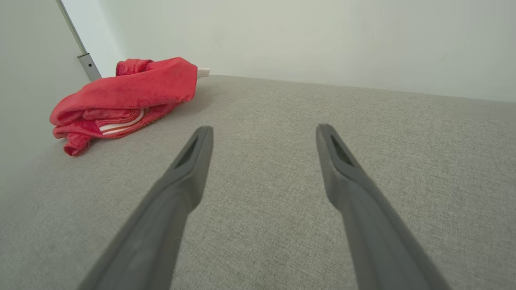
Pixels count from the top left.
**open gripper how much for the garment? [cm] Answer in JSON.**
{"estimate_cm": 8.1}

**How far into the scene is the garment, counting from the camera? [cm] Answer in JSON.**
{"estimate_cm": 35.4}

